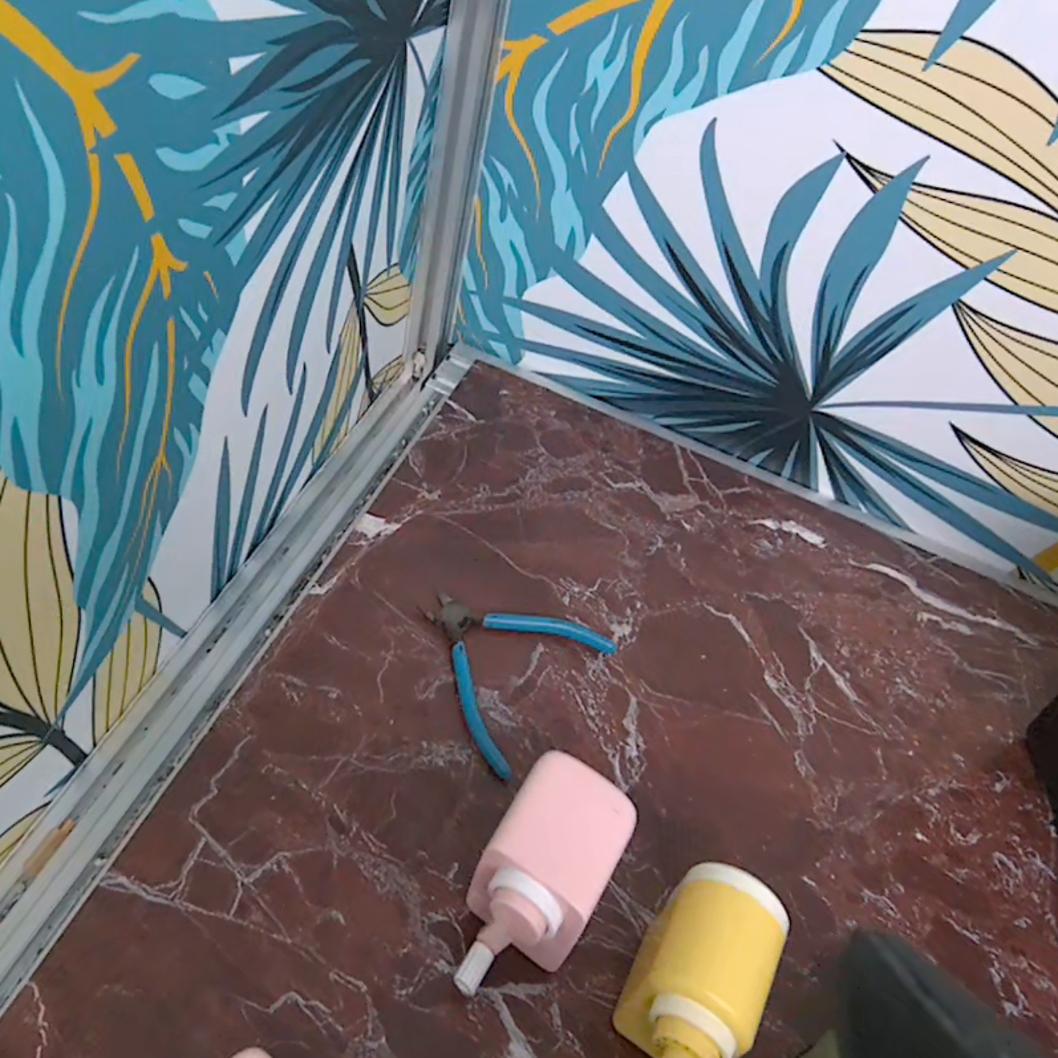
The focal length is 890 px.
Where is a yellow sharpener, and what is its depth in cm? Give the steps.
Pixel: (698, 984)
Endpoints: (614, 1016), (757, 1031)
Span in pixels = sqrt((757 - 614)^2 + (1031 - 1016)^2) = 144 px
Actual span: about 6.6 cm
Depth = focal length * actual span / span in pixels = 890 * 6.6 / 144 = 40.8 cm
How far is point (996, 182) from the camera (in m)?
0.564
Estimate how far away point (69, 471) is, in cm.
42.0
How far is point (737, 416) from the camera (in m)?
0.732
